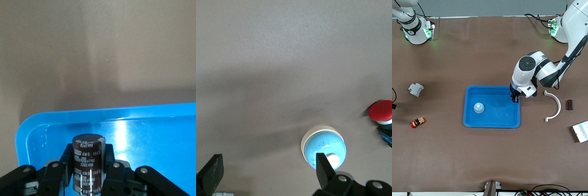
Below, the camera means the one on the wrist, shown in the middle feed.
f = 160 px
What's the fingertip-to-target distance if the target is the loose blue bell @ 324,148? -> approximately 8.2cm
